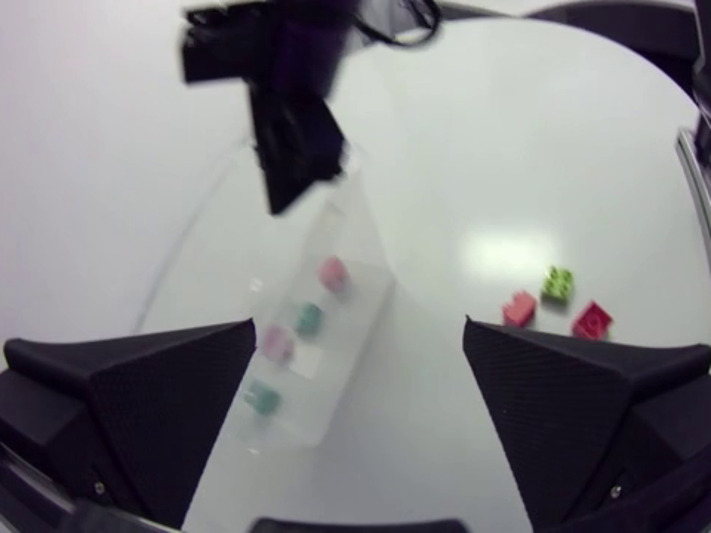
camera range to the container @ x=344, y=363 - 37 cm
point x=491, y=188 distance from viewpoint - 41 cm
Euclidean distance the container @ x=344, y=363 to point x=202, y=322 - 27 cm
range to point x=400, y=135 - 54 cm
3D distance between point x=489, y=422 and point x=365, y=437 - 13 cm
point x=202, y=322 depth from viewpoint - 50 cm
